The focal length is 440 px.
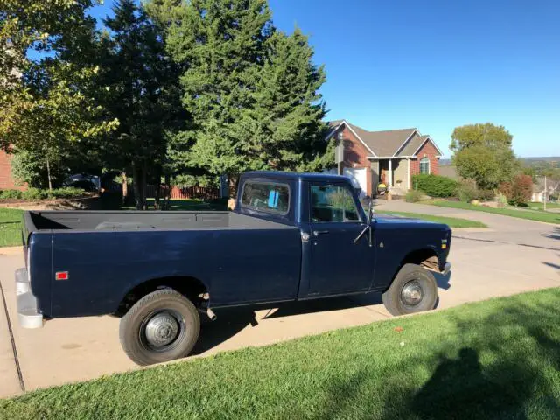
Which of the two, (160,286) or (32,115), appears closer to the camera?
(160,286)

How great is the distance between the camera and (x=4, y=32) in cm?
922

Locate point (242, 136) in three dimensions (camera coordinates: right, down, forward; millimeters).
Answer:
(-1553, -3089, 18297)

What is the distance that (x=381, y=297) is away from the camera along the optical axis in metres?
7.19

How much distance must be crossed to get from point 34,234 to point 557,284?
844 cm

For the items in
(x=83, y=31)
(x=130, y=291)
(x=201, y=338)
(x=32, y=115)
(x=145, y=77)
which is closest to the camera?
(x=130, y=291)

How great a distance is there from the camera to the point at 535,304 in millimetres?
6246

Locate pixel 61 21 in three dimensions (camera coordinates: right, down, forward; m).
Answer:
(-5.41, -4.67, 10.85)

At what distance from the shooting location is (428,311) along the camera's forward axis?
6.02 m

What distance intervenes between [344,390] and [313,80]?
18.9 metres

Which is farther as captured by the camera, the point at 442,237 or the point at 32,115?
the point at 32,115

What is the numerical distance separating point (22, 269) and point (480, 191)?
36366mm

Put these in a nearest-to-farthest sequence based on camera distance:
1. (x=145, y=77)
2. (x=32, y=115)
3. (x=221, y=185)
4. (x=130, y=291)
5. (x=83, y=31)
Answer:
(x=130, y=291)
(x=32, y=115)
(x=83, y=31)
(x=145, y=77)
(x=221, y=185)

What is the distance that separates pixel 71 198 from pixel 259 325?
56.2 feet

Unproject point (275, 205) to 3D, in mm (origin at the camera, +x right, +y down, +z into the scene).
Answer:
(-61, -61, 5508)

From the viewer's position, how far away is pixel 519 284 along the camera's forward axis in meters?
8.02

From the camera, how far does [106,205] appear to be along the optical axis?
22.8 metres

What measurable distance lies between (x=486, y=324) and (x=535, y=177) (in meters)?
77.6

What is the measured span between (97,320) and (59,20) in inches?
340

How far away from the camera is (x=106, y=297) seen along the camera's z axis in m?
3.93

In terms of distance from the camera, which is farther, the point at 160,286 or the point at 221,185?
the point at 221,185

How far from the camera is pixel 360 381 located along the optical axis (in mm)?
3688

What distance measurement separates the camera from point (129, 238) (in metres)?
3.96
